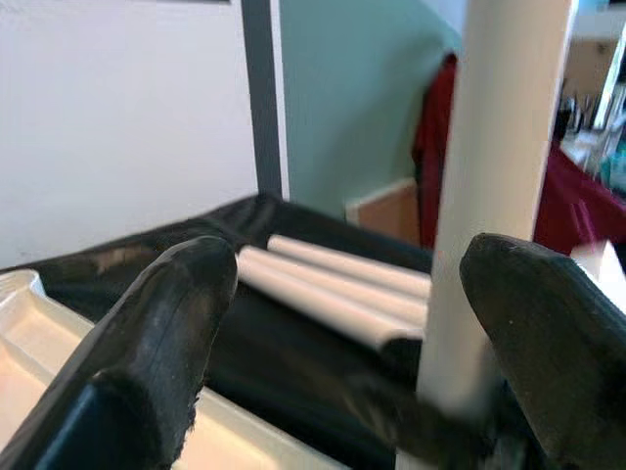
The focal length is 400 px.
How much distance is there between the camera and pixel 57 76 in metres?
0.506

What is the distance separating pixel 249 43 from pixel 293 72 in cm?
12.0

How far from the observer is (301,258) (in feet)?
1.694

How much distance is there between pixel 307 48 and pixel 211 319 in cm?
83.1

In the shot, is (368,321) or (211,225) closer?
(368,321)

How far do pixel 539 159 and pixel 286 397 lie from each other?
271 mm

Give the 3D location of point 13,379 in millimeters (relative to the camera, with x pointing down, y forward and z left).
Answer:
(124, 333, 261)

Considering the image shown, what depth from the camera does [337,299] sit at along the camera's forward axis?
0.419m

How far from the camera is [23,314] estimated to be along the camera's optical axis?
38.8 centimetres

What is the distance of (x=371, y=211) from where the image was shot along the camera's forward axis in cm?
102.7

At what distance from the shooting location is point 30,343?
362mm

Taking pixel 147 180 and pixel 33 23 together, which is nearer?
pixel 33 23

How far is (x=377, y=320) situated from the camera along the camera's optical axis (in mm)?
384

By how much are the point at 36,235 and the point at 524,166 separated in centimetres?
60.3

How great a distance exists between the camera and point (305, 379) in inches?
13.58

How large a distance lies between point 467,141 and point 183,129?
1.986ft

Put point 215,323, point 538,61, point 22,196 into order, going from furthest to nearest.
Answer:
point 22,196 > point 538,61 > point 215,323

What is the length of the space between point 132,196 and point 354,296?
39.8cm

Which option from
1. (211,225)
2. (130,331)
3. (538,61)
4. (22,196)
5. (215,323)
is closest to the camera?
(130,331)

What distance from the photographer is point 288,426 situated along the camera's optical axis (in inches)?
11.77

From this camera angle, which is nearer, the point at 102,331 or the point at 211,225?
the point at 102,331

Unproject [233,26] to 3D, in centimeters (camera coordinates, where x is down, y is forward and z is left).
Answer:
(-35.5, 67.6, 14.8)

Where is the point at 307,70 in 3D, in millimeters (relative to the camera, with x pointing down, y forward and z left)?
(-342, 825, 24)
